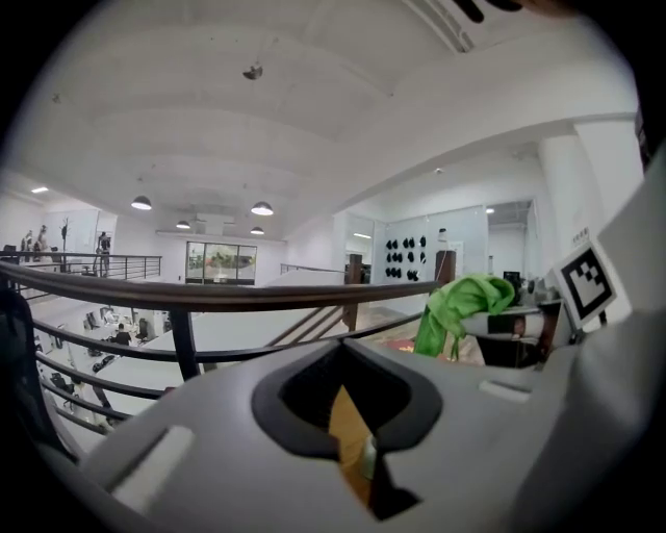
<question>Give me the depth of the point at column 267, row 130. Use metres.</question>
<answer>2.164 m or so.</answer>
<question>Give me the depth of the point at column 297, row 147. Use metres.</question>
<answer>2.679 m or so.</answer>
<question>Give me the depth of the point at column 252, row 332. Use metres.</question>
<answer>1.634 m or so.</answer>
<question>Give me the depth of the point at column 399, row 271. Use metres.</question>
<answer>3.703 m or so.</answer>
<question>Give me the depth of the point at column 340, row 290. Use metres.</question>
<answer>0.610 m or so.</answer>
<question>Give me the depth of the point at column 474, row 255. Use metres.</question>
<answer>2.357 m or so.</answer>
